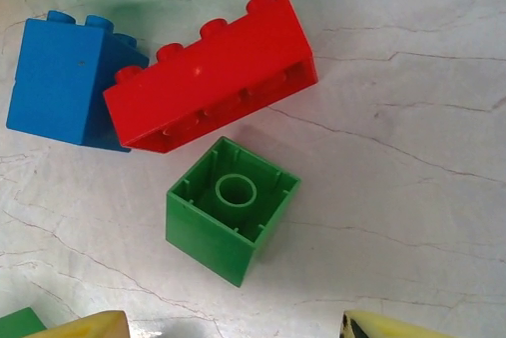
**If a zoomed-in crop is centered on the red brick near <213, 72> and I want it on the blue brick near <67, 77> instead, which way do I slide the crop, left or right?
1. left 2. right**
1.

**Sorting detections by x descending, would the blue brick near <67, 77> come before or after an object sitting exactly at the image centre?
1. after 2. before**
1.

